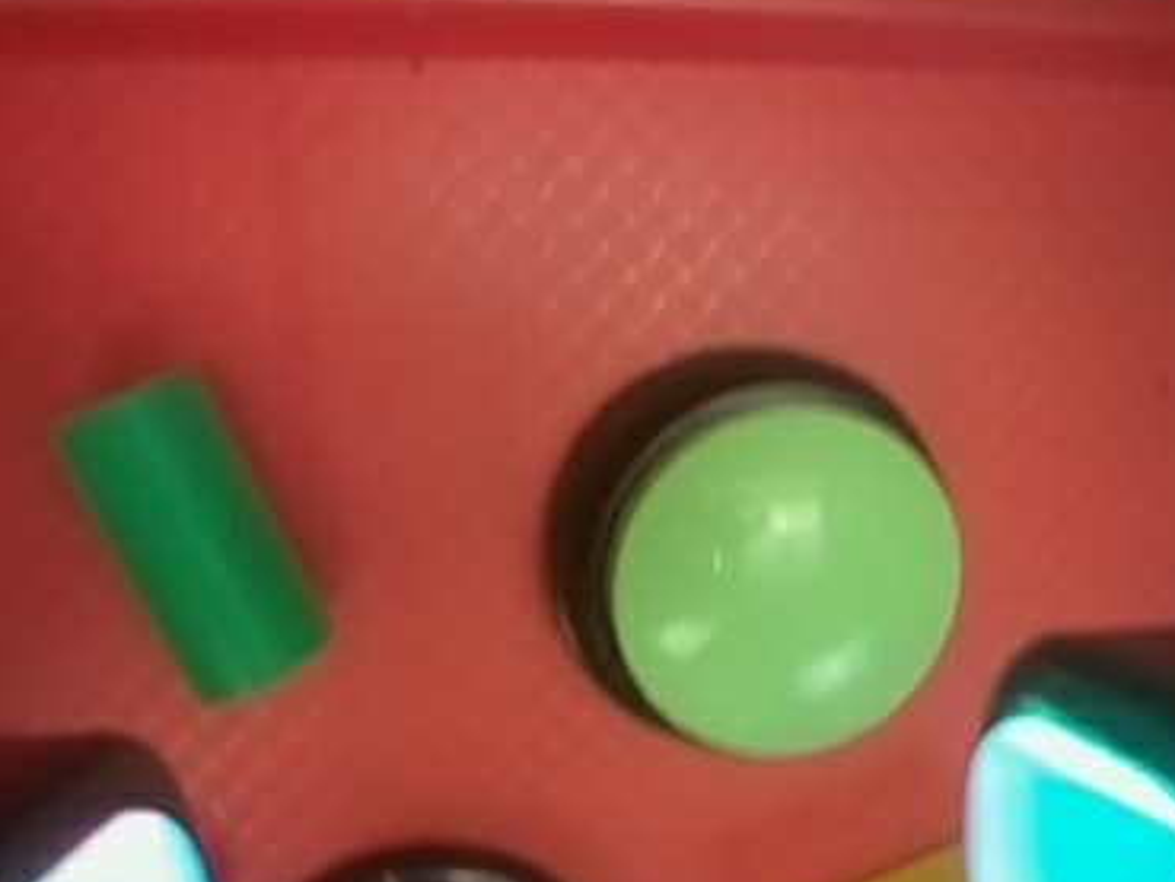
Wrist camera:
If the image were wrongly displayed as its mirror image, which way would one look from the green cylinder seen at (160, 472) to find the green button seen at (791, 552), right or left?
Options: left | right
left
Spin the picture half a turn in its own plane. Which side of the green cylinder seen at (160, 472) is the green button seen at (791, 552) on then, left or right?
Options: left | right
left
